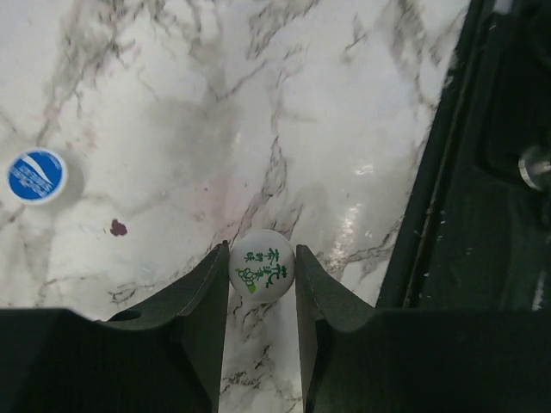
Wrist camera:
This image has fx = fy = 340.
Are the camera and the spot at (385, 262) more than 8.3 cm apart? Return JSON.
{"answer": true}
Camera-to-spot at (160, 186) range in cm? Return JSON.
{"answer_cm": 18.0}
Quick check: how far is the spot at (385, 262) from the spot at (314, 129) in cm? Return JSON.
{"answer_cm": 8.5}
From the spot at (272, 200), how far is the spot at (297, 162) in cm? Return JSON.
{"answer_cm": 2.6}
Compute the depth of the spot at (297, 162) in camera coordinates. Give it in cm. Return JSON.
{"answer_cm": 19.0}
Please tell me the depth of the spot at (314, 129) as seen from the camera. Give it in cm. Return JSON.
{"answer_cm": 19.4}
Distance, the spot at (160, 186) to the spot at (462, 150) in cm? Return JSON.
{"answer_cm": 17.5}
